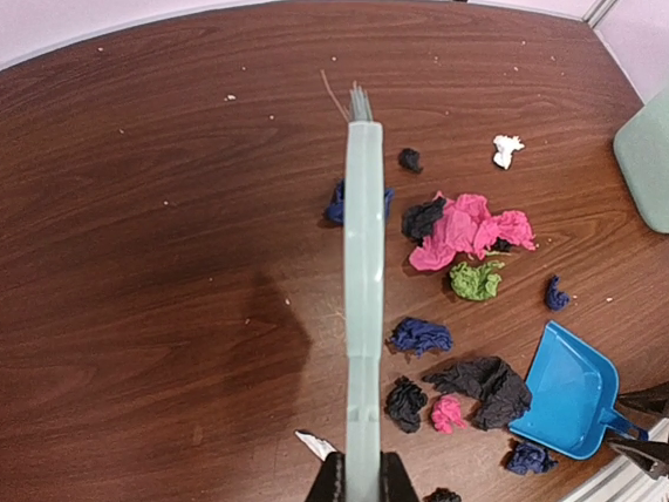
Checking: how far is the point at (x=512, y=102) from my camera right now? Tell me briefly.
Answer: Around 0.48 meters.
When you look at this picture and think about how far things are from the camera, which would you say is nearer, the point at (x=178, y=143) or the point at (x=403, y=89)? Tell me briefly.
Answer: The point at (x=178, y=143) is nearer the lens.
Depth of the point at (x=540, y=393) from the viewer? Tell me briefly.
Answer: 0.35 meters.
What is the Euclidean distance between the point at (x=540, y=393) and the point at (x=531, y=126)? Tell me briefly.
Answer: The distance is about 0.34 meters.
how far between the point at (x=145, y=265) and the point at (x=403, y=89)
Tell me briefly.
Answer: About 0.35 meters apart.
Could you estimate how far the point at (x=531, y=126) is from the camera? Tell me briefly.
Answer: 0.47 meters, roughly.
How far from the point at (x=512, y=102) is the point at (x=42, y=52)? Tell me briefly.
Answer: My estimate is 0.67 meters.
